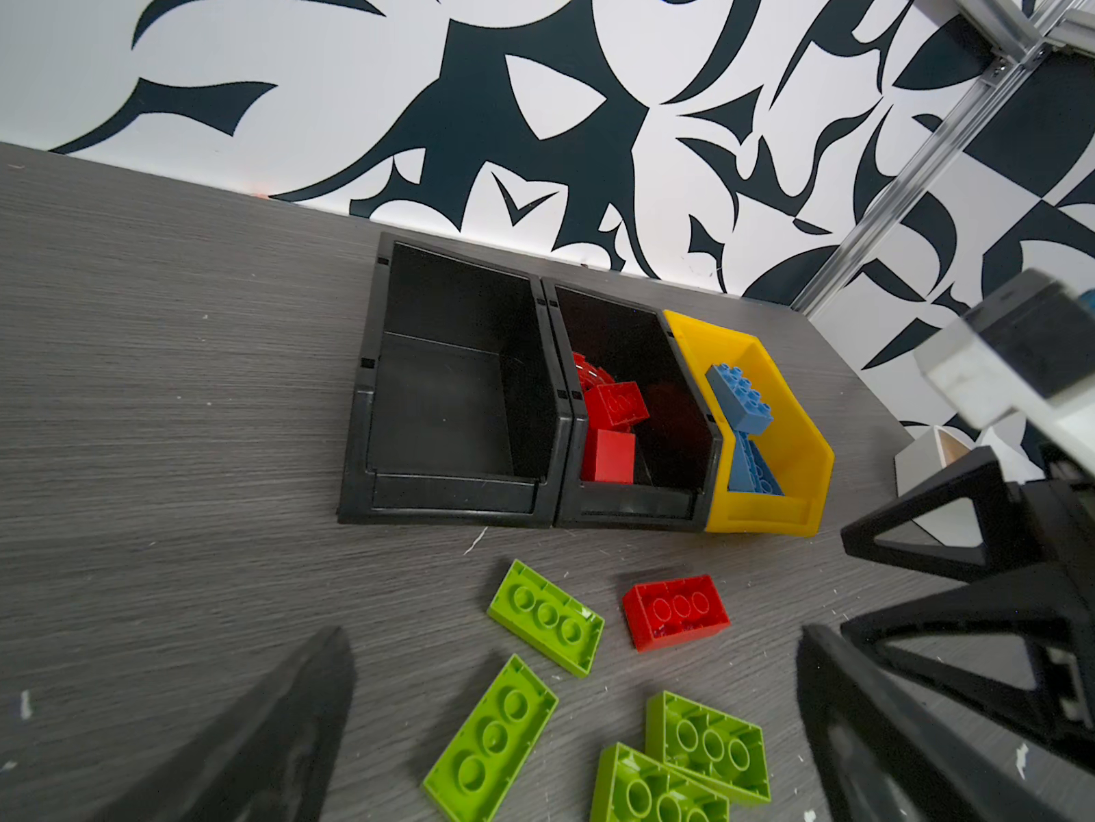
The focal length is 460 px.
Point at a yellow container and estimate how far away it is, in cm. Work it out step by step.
Location: (796, 452)
Edges: (739, 332), (777, 532)
Apparent size = sqrt((777 - 739)^2 + (532 - 332)^2) = 204 px
True size: about 18.4 cm
Distance = focal length * true size / apparent size = 460 * 18.4 / 204 = 41.5 cm
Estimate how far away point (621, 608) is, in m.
0.30
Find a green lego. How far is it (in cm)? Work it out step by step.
Location: (696, 738)
Edges: (646, 725), (767, 772)
Apparent size = sqrt((767 - 646)^2 + (772 - 725)^2) = 130 px
True size: about 7.1 cm
Distance = focal length * true size / apparent size = 460 * 7.1 / 130 = 25.1 cm
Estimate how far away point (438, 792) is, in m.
0.20
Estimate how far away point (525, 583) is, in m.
0.28
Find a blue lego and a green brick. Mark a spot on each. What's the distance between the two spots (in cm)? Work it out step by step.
Blue lego: pixel (746, 412), depth: about 38.0 cm
Green brick: pixel (472, 775), depth: about 20.6 cm
Difference across the image: about 23.9 cm
Depth difference = 38.0 - 20.6 = 17.4 cm
Distance = sqrt(difference across the image^2 + depth difference^2) = sqrt(23.9^2 + 17.4^2) = 29.6 cm
